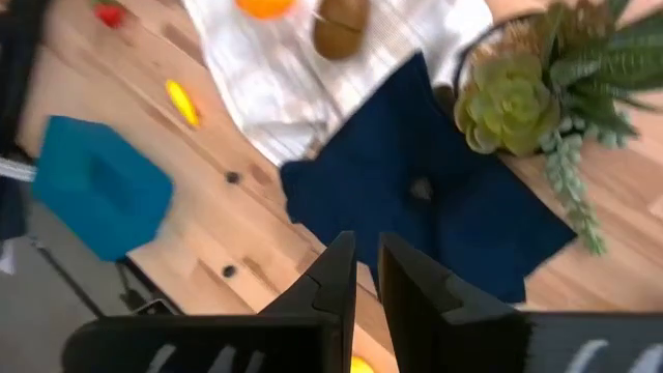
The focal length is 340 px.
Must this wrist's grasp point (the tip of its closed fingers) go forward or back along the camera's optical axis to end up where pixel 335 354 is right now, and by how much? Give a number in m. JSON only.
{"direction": "back", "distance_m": 0.060}

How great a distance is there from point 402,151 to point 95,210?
46.1cm

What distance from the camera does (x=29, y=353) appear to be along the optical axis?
231.0 cm

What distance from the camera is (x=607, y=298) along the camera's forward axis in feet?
0.939

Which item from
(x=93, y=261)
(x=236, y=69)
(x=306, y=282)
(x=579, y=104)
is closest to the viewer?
(x=306, y=282)

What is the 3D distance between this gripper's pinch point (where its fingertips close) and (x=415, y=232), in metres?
0.221

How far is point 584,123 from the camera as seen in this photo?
228mm

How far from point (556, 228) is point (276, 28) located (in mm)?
340

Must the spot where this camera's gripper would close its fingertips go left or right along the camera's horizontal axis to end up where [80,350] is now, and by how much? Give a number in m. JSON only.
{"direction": "left", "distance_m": 0.038}

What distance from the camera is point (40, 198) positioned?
0.468 m

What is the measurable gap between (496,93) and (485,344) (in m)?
0.226

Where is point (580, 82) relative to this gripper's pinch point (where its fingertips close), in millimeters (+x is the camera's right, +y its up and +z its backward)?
(140, 83, -97)

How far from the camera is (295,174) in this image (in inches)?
13.84

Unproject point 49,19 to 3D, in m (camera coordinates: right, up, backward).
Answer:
(-0.446, 0.257, -0.511)

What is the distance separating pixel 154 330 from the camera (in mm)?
34

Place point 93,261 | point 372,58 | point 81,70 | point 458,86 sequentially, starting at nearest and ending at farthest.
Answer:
point 458,86 → point 372,58 → point 81,70 → point 93,261

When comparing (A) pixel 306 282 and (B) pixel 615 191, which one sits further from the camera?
(B) pixel 615 191

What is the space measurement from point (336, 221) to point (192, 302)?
0.286 meters

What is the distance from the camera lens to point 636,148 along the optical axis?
26.5 centimetres

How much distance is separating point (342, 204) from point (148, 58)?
345 mm

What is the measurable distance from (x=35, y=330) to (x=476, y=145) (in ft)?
10.161

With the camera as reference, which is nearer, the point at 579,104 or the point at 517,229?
the point at 579,104

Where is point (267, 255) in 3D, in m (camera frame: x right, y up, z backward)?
(-0.087, -0.085, -0.413)

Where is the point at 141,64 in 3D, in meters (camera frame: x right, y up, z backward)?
(-0.269, 0.166, -0.453)

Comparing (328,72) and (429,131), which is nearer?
(429,131)

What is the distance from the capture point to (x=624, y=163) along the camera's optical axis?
0.269 meters

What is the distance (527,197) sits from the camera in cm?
28.5
